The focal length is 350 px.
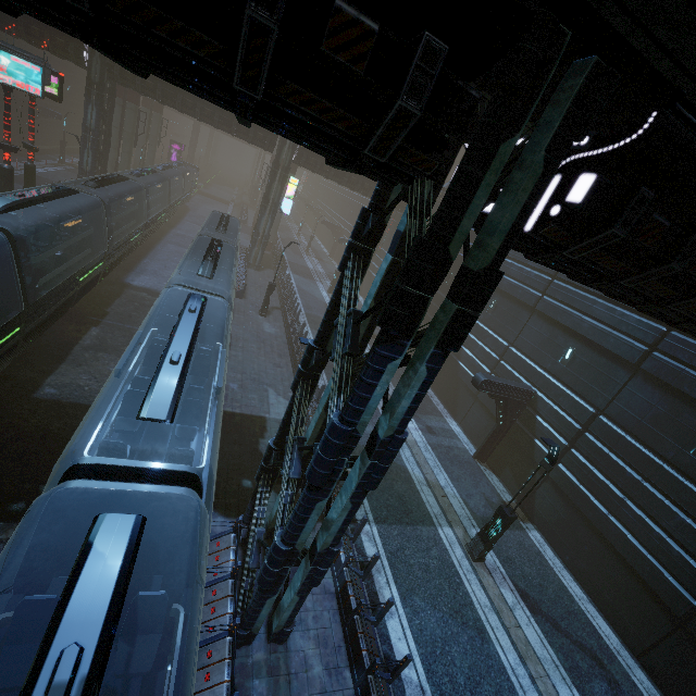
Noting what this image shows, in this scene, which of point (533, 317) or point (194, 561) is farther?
point (533, 317)

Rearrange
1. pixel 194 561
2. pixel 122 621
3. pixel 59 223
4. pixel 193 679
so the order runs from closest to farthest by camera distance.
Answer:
1. pixel 122 621
2. pixel 194 561
3. pixel 193 679
4. pixel 59 223

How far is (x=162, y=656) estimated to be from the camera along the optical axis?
248 inches

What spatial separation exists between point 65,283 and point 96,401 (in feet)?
18.1

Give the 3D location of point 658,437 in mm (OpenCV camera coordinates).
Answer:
(11445, 3307, 12828)

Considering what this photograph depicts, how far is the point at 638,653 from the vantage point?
11945 millimetres

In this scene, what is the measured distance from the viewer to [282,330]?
24109mm

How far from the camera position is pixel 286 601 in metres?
7.75

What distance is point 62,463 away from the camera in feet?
36.9

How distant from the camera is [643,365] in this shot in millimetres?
13609

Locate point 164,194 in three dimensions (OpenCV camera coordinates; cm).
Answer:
(-1701, -1429, 3231)

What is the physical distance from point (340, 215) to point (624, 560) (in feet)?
181

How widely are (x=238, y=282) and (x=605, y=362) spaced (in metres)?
24.1

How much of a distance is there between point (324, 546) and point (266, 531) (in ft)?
13.7

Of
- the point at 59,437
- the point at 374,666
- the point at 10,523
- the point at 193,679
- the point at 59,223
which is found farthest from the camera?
the point at 59,223

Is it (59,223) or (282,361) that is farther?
(282,361)

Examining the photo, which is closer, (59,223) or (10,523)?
(10,523)

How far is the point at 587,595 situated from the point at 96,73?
138 ft

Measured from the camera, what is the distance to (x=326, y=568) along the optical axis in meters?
7.20

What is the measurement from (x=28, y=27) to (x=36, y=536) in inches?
1297

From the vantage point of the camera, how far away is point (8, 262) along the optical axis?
11125 millimetres

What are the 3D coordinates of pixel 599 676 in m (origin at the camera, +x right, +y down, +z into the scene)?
(7.88, 10.30, 10.89)

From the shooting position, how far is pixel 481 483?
17469 millimetres
